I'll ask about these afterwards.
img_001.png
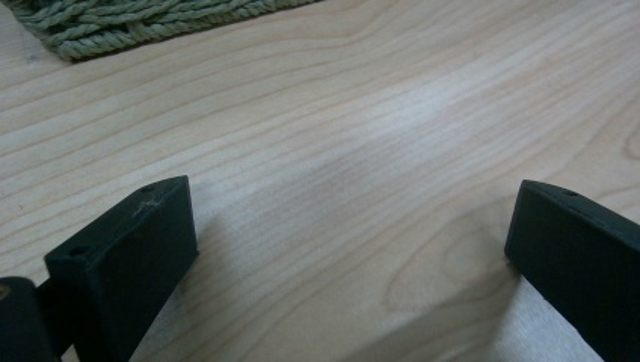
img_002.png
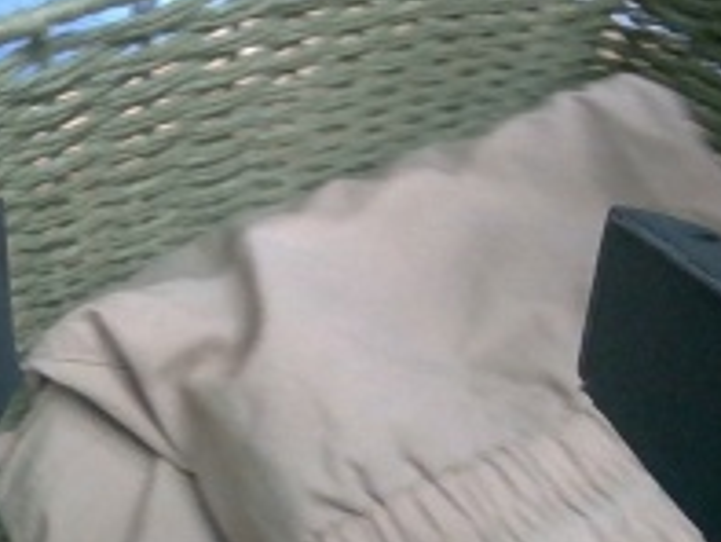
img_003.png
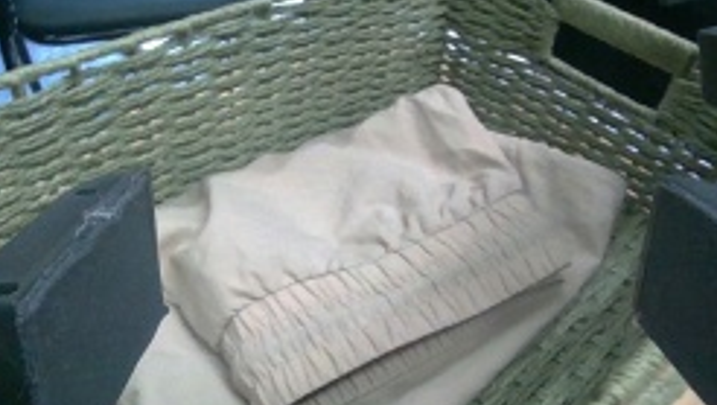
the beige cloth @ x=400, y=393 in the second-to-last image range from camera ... 0.213 metres
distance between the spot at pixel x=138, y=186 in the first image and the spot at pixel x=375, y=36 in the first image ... 0.105 metres
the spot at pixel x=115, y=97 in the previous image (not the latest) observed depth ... 0.202 metres
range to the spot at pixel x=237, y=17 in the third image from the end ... 0.134 metres
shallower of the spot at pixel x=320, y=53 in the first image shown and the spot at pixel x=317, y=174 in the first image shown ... the spot at pixel x=317, y=174 in the first image shown
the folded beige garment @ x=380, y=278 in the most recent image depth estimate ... 0.304 metres
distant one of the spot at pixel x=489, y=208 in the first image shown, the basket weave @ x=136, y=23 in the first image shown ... the basket weave @ x=136, y=23 in the first image shown
